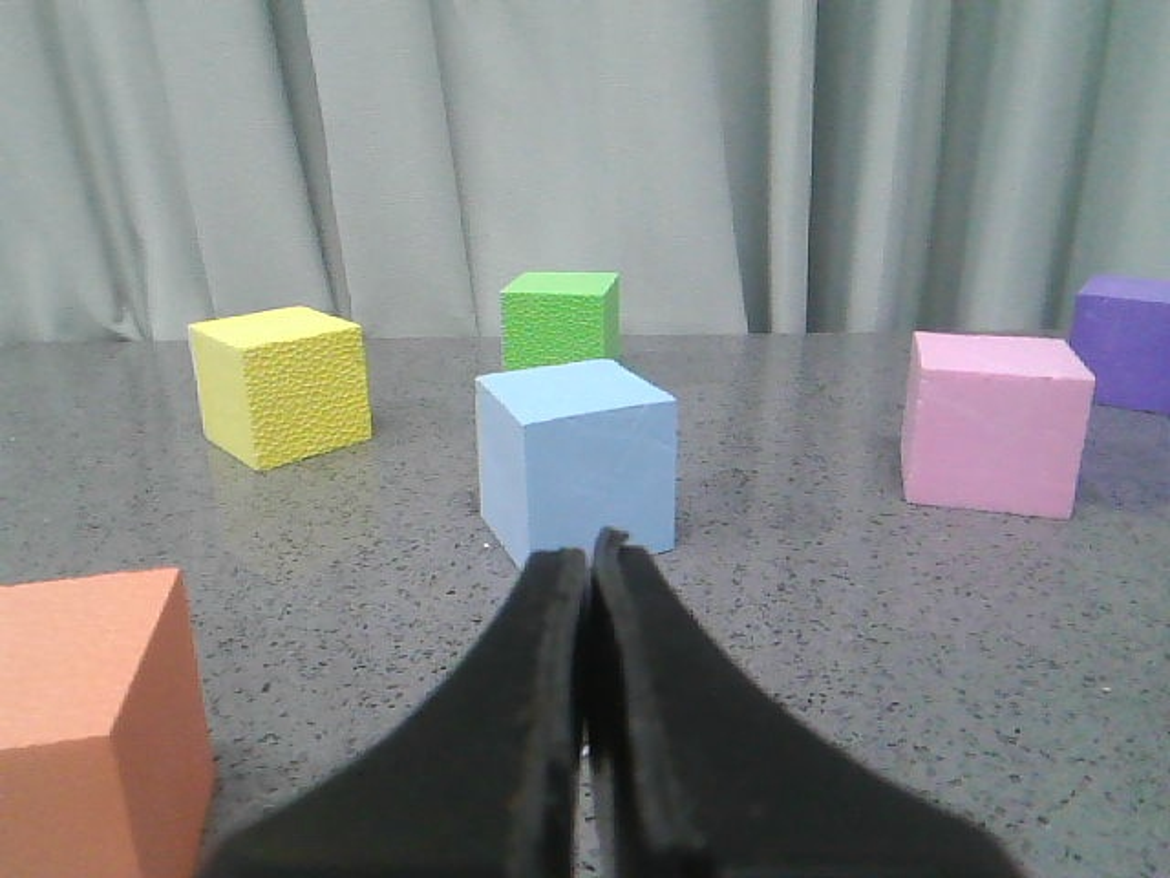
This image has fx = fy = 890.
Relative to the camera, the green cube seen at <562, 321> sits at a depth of 50.7 cm.
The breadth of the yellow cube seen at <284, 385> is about 8.6 cm.
